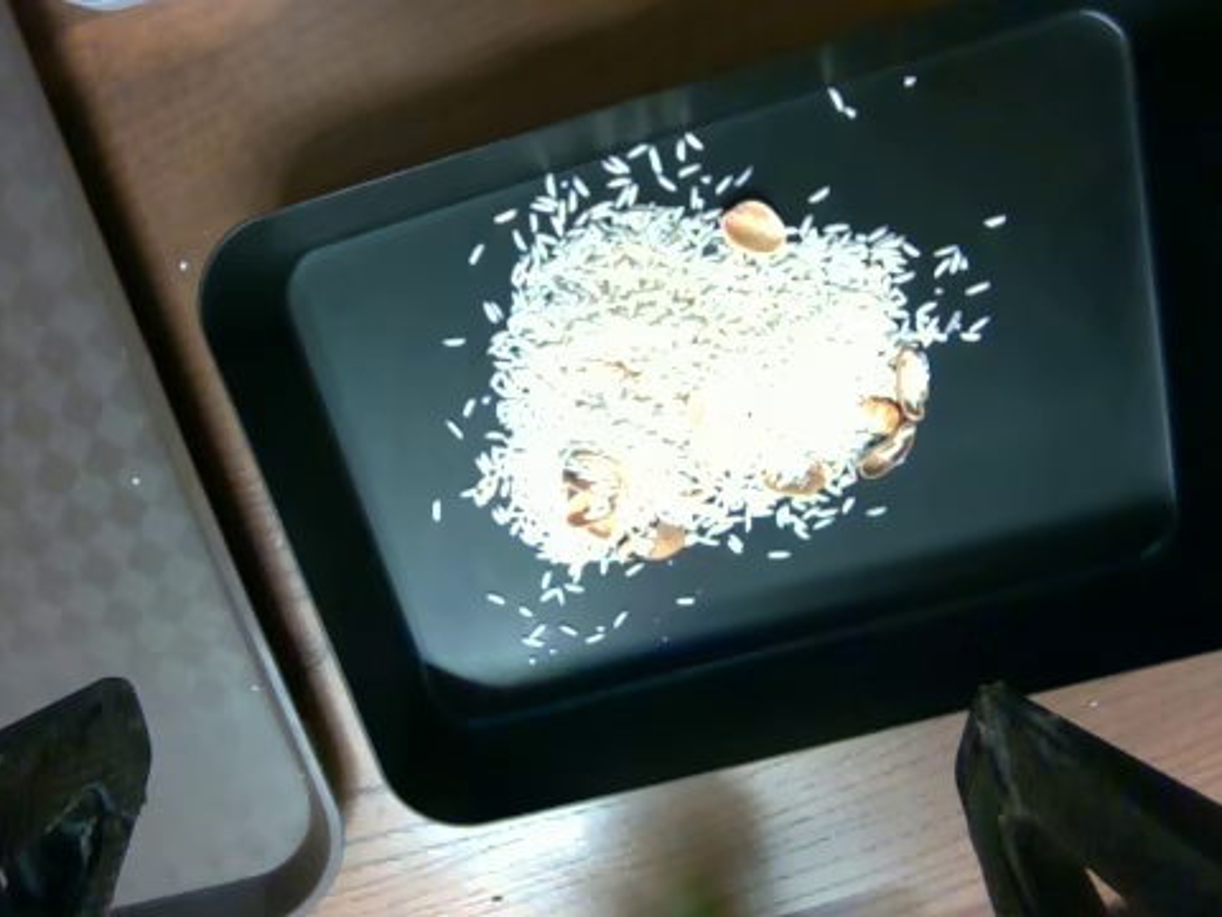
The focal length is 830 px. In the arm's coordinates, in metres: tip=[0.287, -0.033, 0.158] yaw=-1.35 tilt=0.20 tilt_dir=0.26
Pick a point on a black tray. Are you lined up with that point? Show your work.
Black tray: at (1078, 556)
Where the gripper would land: (550, 446)
Error right in the image: about 0.170 m
Error up in the image: about -0.034 m
Image right, in the arm's axes = (cos(yaw), sin(yaw)) = (cos(-1.35), sin(-1.35)) = (0.219, -0.976)
Image up, in the arm's axes = (-sin(yaw), cos(yaw)) = (0.976, 0.219)
Move = error right * image right + error up * image up = 0.170 * (0.219, -0.976) + (-0.034) * (0.976, 0.219) = (0.004, -0.173) m
New position = tip + move = (0.287, -0.033) + (0.004, -0.173) = (0.291, -0.206) m
Distance to move = sqrt(0.004^2 + (-0.173)^2) = 0.173 m
Lined up (within 0.02 m)? 0.173 >= 0.02, so no
